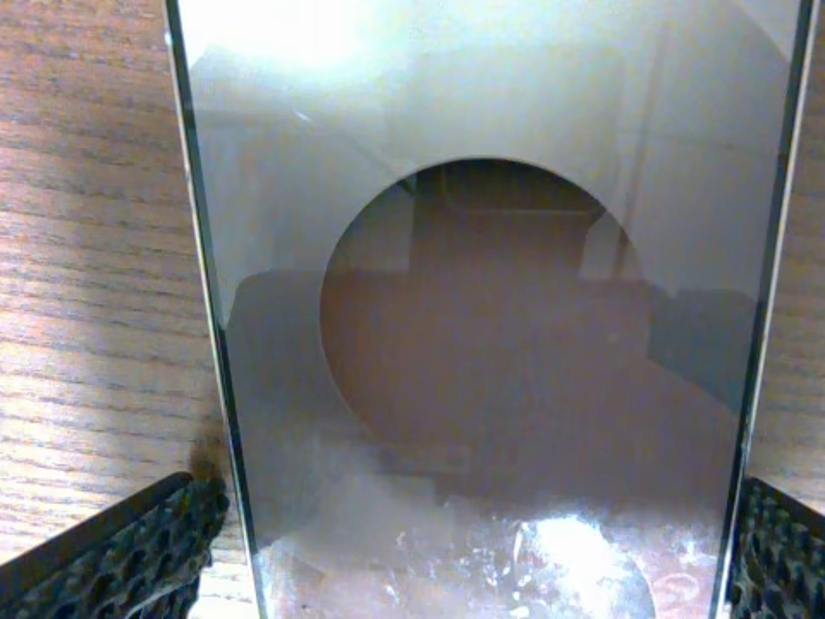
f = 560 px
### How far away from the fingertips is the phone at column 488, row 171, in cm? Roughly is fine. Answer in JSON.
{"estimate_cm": 6}

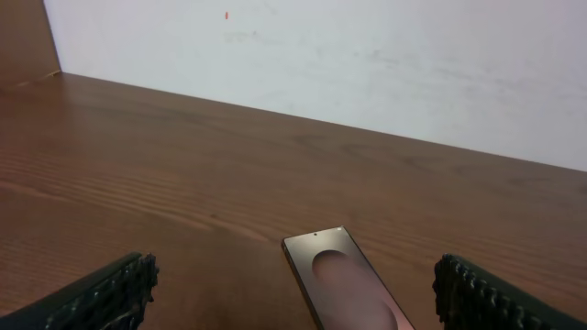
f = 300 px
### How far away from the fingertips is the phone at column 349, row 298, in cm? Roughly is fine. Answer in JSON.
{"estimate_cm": 20}

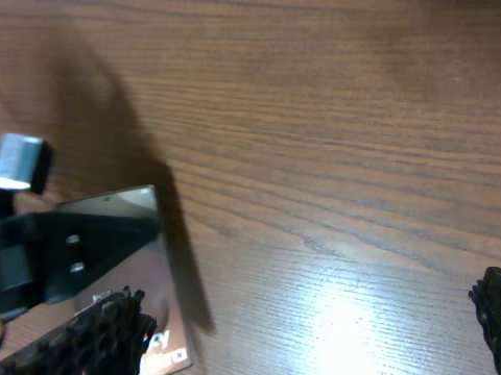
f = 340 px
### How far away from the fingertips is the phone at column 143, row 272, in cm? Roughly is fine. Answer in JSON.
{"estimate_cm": 27}

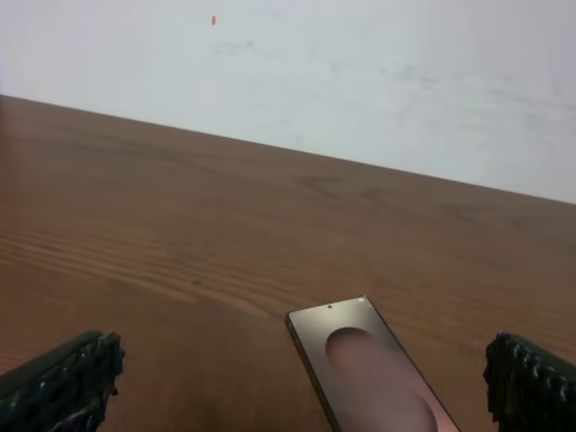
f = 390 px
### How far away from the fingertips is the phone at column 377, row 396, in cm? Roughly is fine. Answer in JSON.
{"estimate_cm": 20}

